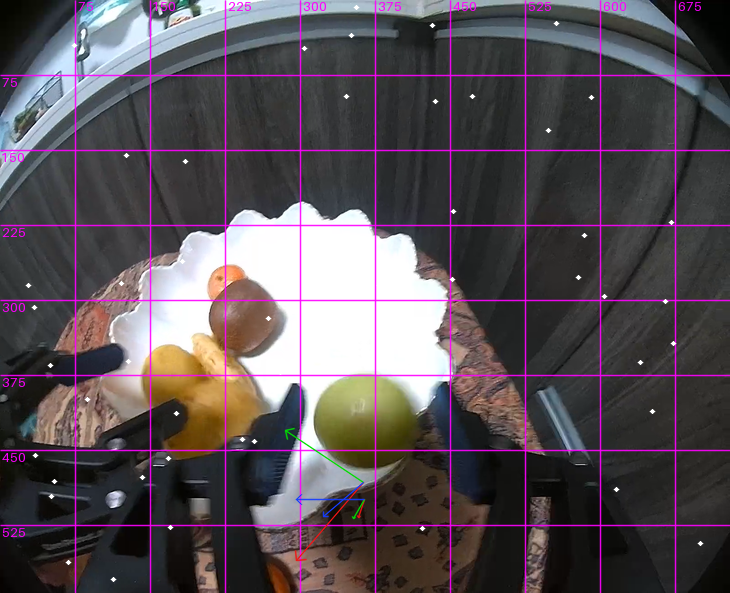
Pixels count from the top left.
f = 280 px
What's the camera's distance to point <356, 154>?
397 mm
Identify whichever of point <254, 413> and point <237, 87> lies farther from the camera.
point <237, 87>
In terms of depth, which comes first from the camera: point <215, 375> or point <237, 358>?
point <215, 375>
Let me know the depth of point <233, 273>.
243 mm
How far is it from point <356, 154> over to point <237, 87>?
217 mm
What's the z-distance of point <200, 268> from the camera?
253 mm
